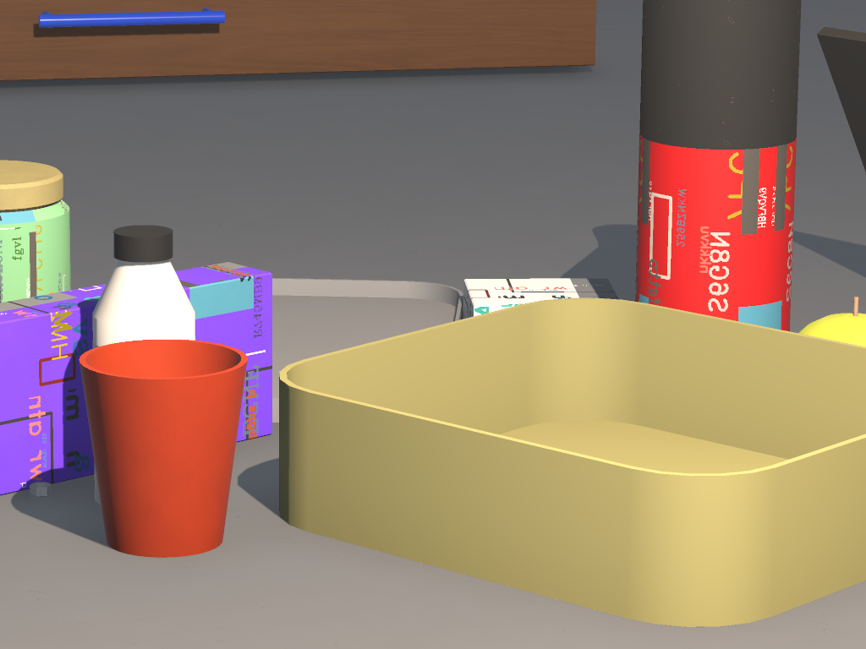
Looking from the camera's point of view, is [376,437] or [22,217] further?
[22,217]

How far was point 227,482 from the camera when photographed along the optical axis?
67.61 inches

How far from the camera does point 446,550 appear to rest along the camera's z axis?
169.0cm

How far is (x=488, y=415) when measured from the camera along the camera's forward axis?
6.282ft

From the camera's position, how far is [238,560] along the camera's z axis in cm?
170.2

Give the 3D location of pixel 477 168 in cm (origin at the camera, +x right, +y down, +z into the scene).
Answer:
(3.4, -12.0, 269.6)

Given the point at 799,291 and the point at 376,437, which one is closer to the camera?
the point at 376,437

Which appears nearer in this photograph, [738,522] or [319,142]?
[738,522]

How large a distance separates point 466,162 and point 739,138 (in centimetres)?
80.2

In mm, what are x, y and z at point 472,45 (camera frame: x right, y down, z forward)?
(35, -246, 3097)

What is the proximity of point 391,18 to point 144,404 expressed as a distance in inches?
56.46

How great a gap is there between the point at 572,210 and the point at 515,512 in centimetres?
90.4

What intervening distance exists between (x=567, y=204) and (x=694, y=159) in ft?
2.063

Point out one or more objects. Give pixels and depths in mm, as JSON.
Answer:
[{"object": "nut", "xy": [41, 489], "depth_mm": 1805}]

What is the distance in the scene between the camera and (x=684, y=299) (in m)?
1.955

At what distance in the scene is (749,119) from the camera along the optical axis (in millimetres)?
1929

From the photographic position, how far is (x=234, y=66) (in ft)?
10.015

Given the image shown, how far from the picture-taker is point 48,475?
71.89 inches
